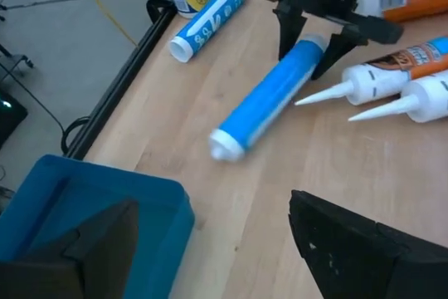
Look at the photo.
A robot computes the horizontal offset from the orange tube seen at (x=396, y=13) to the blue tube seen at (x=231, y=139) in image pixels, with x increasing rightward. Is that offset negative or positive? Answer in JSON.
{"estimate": "negative"}

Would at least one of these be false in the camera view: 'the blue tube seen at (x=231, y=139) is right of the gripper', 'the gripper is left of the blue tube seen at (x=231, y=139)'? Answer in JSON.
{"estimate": "no"}

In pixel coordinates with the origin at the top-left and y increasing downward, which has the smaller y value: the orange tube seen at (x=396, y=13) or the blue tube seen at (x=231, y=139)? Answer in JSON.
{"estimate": "the orange tube"}

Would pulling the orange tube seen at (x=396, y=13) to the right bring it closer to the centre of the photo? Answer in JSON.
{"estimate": "no"}

